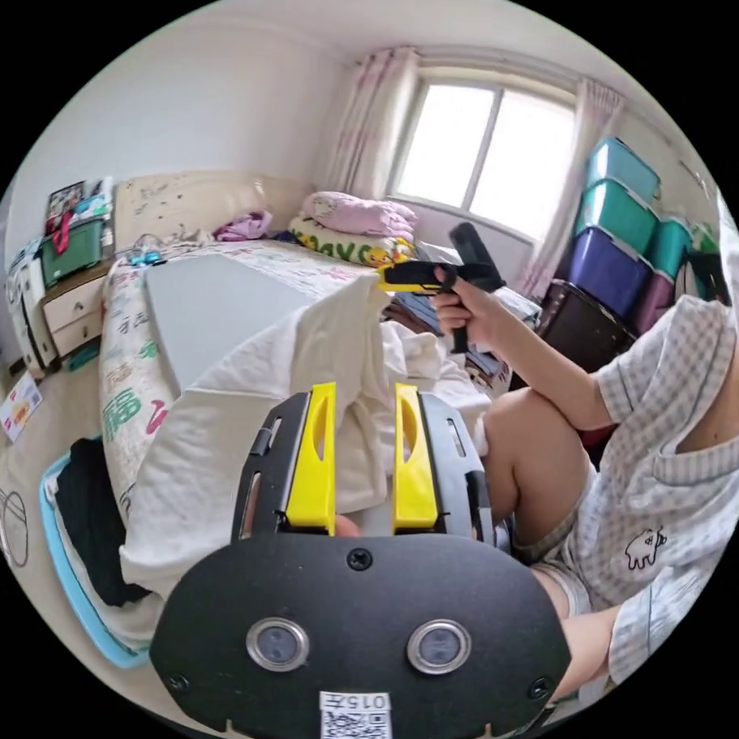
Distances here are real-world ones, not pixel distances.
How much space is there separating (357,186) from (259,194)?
0.934 metres

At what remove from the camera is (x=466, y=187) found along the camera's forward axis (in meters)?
1.577

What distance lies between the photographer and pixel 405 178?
5.933ft

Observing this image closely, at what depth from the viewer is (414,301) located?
676 millimetres

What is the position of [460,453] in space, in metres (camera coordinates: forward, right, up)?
(0.080, 0.035, -0.032)

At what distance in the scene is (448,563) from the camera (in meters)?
0.041

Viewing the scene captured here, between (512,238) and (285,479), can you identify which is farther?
(512,238)

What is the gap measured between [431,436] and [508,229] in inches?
83.36

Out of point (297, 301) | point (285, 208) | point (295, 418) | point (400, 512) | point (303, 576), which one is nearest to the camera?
point (303, 576)

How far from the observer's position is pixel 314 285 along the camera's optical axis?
34.30 inches

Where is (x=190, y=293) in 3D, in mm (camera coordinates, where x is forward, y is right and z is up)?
(597, -594, 262)

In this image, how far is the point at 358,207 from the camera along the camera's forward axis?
52.33 inches

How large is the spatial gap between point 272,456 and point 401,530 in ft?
0.171

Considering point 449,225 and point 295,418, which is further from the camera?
point 449,225

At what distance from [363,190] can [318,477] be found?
2.421 meters

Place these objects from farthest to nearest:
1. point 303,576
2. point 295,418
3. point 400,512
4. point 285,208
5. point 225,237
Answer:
point 285,208 > point 225,237 > point 295,418 > point 400,512 > point 303,576

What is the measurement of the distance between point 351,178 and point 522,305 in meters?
2.131

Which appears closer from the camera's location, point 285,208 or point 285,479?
point 285,479

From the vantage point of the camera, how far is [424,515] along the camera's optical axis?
59 mm

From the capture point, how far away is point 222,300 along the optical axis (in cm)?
58.0

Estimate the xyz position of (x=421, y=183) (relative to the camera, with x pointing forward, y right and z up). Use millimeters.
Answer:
(1770, 507, 1813)

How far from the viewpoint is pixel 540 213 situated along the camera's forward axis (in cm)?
131.5

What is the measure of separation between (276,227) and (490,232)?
1940 mm
